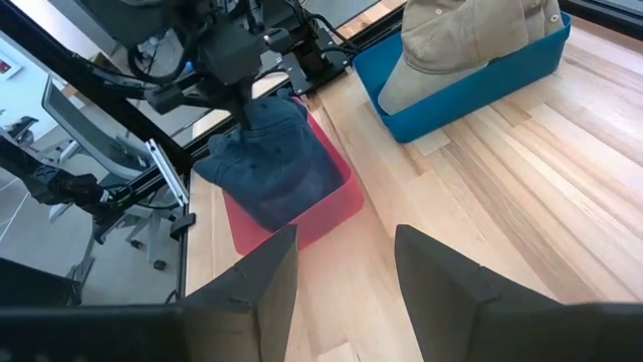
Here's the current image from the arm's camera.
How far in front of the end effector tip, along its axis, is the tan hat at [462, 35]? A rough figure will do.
Approx. 33 cm.

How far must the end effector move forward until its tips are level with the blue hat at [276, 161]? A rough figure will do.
Roughly 33 cm.

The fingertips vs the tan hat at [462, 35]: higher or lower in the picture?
The fingertips are lower in the picture.

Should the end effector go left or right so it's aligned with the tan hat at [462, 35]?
Right!

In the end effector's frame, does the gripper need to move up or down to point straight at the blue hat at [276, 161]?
The gripper should go down.

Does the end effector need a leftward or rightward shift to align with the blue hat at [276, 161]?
Left, as far as I can tell.

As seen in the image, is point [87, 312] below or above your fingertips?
In the image, point [87, 312] is below the fingertips.

